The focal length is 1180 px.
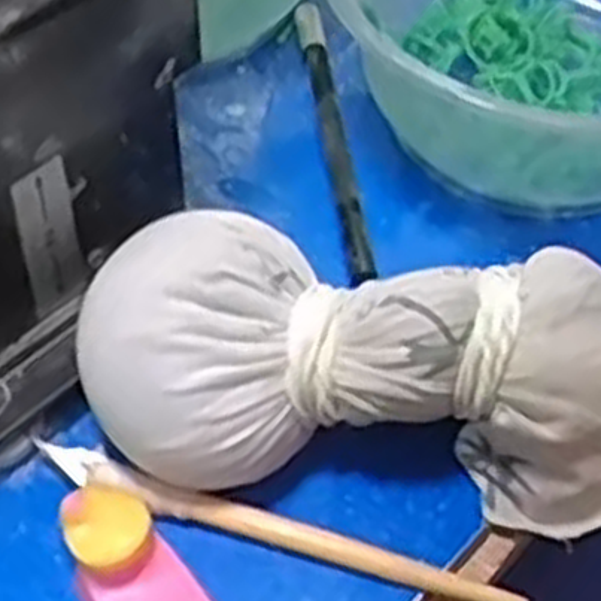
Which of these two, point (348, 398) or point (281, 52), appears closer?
point (348, 398)

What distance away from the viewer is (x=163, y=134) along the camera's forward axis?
29.2 centimetres

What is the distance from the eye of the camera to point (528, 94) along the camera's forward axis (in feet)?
1.122

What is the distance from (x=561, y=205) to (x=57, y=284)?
14.1 cm

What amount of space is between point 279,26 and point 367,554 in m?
0.186

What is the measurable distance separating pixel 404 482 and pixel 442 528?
0.57 inches

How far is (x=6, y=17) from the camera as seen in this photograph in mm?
225

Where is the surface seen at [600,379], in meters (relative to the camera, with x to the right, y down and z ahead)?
(0.067, 0.018, 0.263)

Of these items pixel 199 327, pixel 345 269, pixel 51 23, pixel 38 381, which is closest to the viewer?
pixel 51 23

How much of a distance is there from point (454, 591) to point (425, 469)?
3.2 cm

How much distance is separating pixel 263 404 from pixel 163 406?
2.2cm

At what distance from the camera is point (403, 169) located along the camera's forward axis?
0.351 metres

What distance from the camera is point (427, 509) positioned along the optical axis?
0.928 ft

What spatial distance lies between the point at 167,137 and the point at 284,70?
0.092m

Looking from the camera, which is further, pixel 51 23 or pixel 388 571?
pixel 388 571

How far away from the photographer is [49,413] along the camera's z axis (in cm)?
29.6

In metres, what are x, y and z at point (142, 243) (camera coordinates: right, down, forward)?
(-0.036, -0.013, 0.270)

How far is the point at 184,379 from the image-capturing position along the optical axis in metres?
0.256

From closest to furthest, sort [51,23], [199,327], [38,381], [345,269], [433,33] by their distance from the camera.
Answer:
[51,23] < [199,327] < [38,381] < [345,269] < [433,33]

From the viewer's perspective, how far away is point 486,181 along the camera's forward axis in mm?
332

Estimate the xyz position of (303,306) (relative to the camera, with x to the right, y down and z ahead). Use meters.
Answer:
(0.001, 0.001, 0.268)

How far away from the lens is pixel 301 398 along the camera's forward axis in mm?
267
